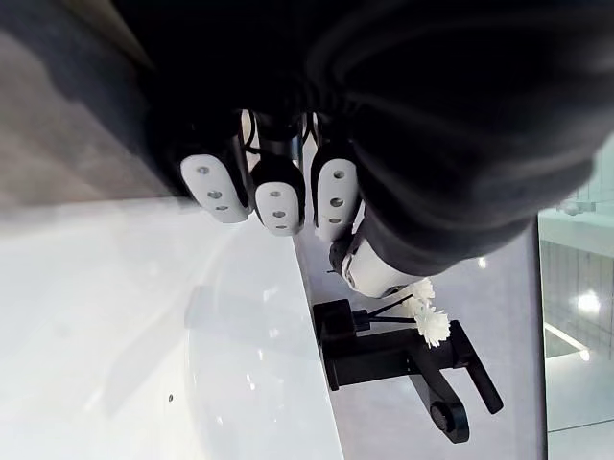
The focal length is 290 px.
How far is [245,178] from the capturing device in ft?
0.349

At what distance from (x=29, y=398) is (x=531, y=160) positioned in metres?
0.145

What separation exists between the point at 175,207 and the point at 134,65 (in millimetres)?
53

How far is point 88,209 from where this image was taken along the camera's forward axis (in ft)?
0.225

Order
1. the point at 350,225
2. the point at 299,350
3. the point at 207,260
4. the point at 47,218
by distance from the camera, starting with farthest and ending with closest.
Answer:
1. the point at 299,350
2. the point at 207,260
3. the point at 350,225
4. the point at 47,218

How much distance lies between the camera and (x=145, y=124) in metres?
0.090

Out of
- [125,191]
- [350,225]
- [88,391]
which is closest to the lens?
[125,191]

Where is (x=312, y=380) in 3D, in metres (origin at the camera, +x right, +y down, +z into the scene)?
(-0.002, 0.139, 0.290)

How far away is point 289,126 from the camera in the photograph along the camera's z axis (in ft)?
0.310

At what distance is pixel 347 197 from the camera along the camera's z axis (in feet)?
0.311

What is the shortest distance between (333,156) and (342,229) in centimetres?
3.6

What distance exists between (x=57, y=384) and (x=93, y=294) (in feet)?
0.144

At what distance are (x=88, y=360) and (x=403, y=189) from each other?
0.144 m

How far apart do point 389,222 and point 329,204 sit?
0.110 ft

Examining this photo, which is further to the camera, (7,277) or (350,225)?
(350,225)

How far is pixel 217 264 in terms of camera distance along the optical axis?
230mm

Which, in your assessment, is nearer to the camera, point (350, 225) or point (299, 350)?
point (350, 225)

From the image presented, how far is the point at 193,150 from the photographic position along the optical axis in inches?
3.36

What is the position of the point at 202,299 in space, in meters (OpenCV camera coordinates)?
(-0.091, 0.047, 0.236)

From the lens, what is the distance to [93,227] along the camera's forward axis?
0.076 m

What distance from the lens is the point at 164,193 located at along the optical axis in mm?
114

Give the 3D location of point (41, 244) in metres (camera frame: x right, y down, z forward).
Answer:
(-0.062, 0.001, 0.066)
